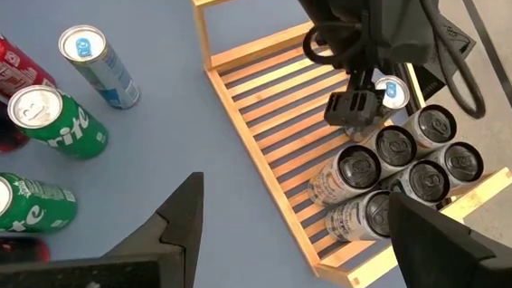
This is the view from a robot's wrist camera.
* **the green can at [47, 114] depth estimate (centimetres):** 33.3
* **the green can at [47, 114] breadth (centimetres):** 6.5
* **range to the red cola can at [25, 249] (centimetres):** 35.1
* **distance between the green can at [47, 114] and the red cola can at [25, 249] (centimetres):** 16.7
